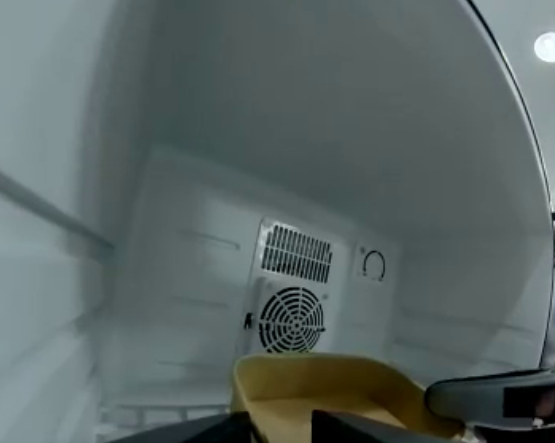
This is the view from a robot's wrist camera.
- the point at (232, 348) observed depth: 207mm.
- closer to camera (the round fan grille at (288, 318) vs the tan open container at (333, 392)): The tan open container.
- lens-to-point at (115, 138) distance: 104mm.
